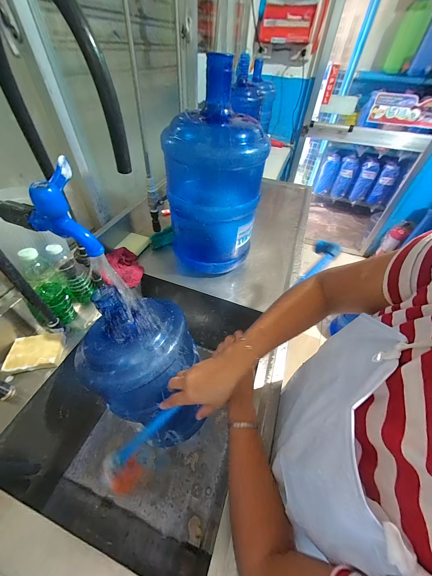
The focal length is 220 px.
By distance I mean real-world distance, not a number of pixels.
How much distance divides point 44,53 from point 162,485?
111.9 centimetres

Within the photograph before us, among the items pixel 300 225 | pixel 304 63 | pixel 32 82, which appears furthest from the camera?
pixel 304 63

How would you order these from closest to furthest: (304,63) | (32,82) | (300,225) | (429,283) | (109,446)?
(429,283), (32,82), (109,446), (300,225), (304,63)

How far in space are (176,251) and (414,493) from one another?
705 millimetres

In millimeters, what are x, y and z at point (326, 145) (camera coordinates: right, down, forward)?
(1120, -1439, 2242)

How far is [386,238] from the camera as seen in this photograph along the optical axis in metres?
1.93

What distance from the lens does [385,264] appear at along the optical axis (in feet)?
0.96

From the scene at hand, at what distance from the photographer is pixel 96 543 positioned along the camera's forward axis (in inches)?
13.68

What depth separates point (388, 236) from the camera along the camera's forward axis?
191.2 centimetres

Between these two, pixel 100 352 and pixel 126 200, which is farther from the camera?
pixel 126 200

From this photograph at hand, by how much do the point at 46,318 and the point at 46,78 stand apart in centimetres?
55.0

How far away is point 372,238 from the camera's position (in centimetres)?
207.6

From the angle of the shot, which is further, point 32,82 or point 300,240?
point 300,240

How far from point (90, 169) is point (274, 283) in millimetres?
666

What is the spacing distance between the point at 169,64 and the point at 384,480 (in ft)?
4.84

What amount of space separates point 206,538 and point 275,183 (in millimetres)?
1390

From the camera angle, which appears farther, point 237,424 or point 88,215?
point 88,215

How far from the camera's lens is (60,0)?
20.8cm

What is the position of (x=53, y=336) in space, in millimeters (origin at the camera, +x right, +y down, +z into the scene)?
(-377, 113, 515)

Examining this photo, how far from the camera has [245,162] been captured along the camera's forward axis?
0.47 meters

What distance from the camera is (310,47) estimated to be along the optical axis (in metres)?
1.37

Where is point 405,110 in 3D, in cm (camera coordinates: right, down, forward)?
(128.0, -119.8, 149.5)

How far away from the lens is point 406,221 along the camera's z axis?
187.4 centimetres
